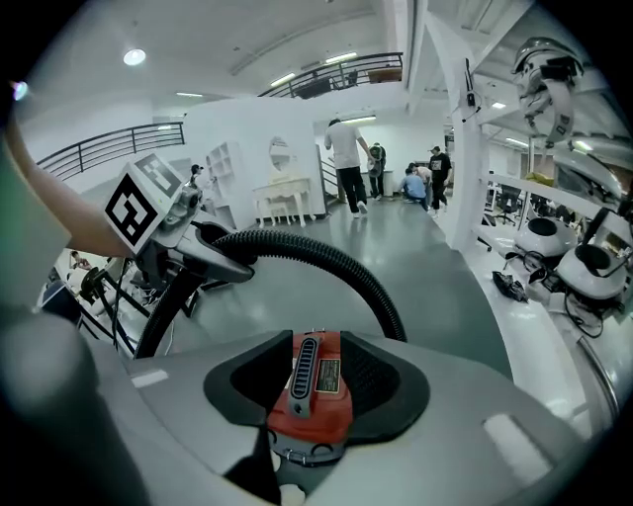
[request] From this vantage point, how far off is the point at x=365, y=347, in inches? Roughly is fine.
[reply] About 3 in from the camera.
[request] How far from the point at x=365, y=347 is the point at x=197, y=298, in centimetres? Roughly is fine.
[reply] I'd say 159 cm.
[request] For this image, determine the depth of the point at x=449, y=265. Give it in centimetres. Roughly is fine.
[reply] The depth is 99 cm.
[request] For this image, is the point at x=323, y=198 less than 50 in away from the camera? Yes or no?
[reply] no
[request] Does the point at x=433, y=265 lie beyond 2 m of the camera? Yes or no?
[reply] no
